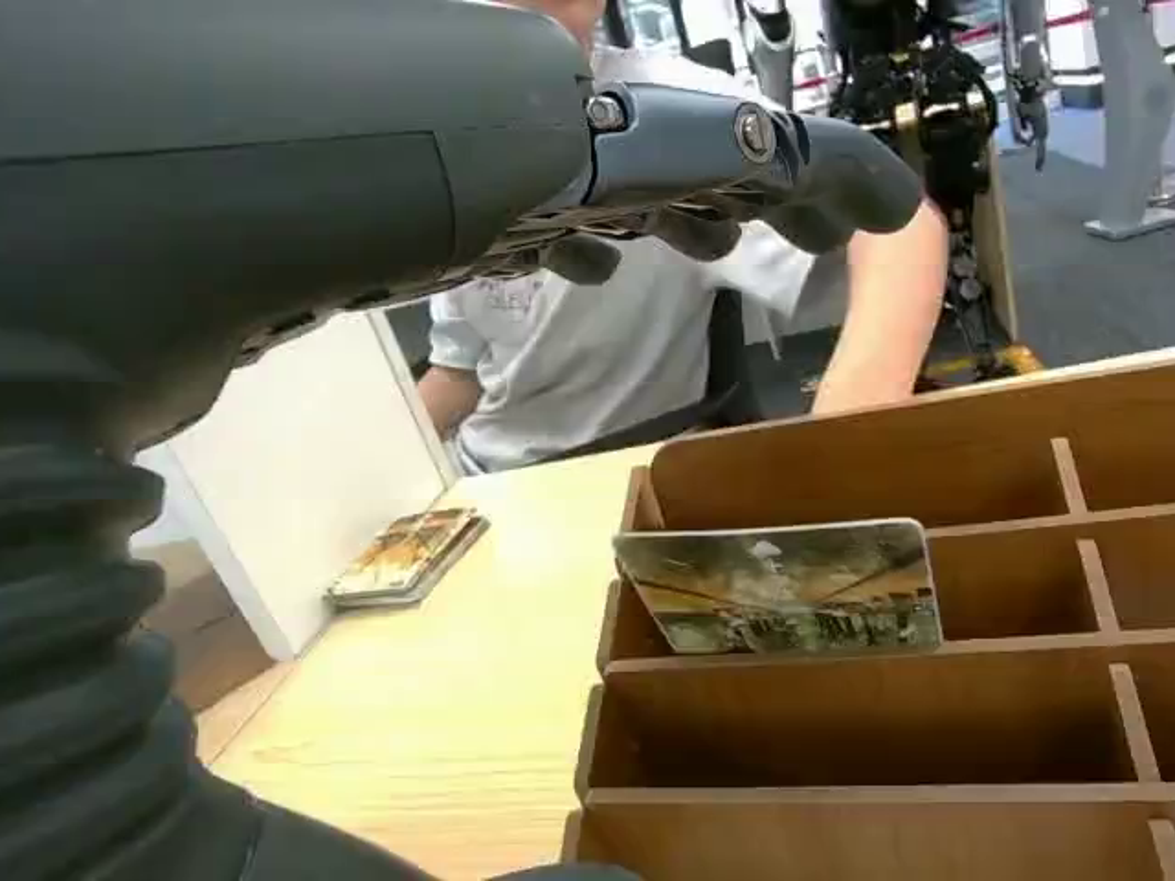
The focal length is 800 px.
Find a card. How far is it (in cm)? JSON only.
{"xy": [779, 588], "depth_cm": 13.8}
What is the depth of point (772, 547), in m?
0.131
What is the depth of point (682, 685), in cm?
15.5
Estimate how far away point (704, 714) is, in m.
0.159
